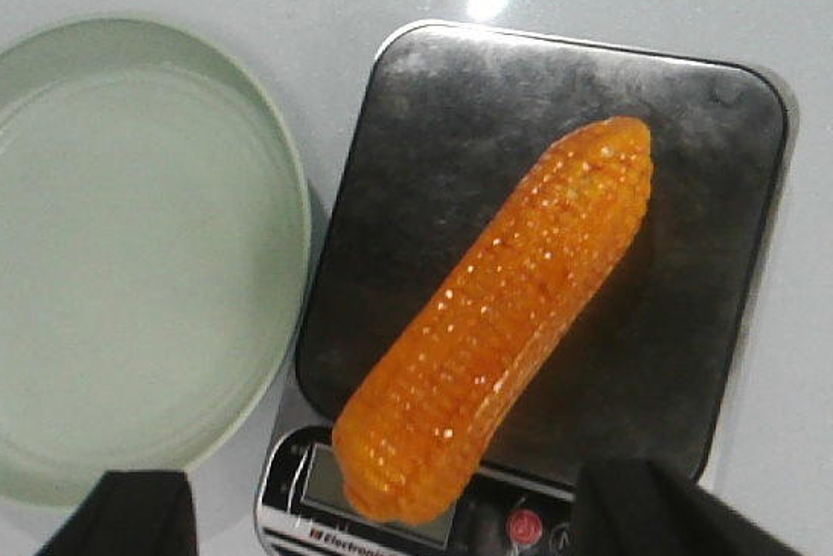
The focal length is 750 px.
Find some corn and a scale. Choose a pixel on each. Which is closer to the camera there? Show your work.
Corn: at (411, 434), depth ≈ 20.9 cm
Scale: at (466, 102), depth ≈ 25.6 cm
Compare the depths: 20.9 < 25.6
Answer: corn
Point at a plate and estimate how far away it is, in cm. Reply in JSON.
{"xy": [98, 232], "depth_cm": 32.0}
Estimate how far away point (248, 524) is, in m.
0.298
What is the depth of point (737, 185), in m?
0.233
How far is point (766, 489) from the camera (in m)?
0.255
